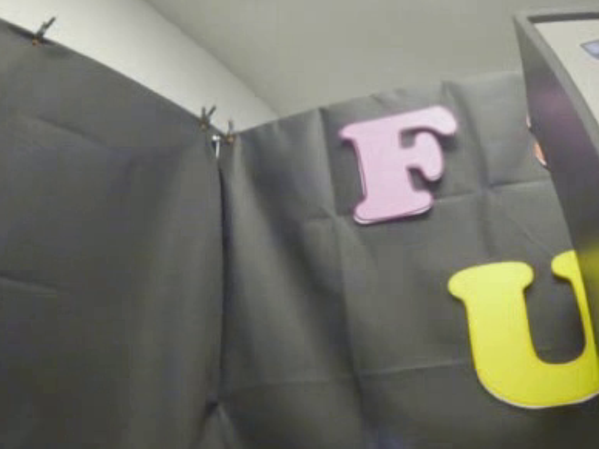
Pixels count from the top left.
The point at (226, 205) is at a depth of 1.40 m.
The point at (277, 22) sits 2.72 m from the camera.
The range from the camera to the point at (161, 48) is 2.34 m.
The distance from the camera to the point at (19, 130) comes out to 0.91 m.
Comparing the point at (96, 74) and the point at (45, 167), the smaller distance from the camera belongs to the point at (45, 167).
